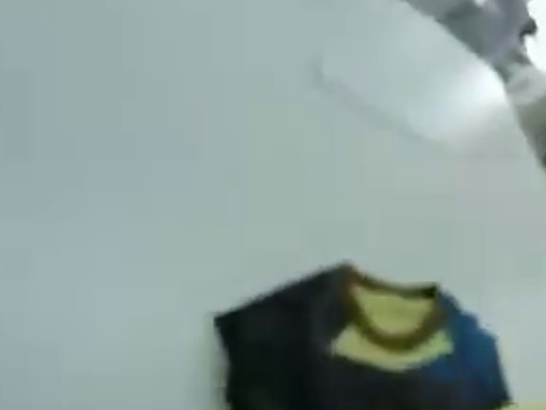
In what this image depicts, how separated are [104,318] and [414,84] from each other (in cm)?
62.5

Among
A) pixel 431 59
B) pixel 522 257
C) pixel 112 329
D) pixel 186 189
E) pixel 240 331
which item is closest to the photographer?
pixel 112 329

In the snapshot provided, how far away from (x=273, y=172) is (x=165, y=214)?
11.7 centimetres

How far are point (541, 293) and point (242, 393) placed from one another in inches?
21.42

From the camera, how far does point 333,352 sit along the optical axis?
28.6 centimetres

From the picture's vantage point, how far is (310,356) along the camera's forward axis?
0.273 m

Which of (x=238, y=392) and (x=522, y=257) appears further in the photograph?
(x=522, y=257)

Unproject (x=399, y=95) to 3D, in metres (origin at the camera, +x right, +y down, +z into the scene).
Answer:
(0.191, -0.180, 0.608)

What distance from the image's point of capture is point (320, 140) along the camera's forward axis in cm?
43.6

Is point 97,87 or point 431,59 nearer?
point 97,87

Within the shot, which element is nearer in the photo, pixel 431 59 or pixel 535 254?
pixel 535 254

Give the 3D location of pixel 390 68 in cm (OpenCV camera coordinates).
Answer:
(18.3, -23.6, 64.1)

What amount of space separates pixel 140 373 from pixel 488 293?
0.425m

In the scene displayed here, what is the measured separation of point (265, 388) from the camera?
0.801 ft

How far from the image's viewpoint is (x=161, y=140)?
32.8 centimetres

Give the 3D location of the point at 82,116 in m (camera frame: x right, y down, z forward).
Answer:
(-0.162, -0.075, 0.300)

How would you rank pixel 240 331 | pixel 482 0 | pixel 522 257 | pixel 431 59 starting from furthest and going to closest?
pixel 482 0 > pixel 431 59 > pixel 522 257 > pixel 240 331

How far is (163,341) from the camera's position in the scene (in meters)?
0.244

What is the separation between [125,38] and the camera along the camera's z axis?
1.199 ft

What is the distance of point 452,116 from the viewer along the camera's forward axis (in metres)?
0.688

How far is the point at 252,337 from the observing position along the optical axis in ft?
0.869

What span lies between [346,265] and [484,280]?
0.243 m

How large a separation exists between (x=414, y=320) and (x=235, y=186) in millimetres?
206
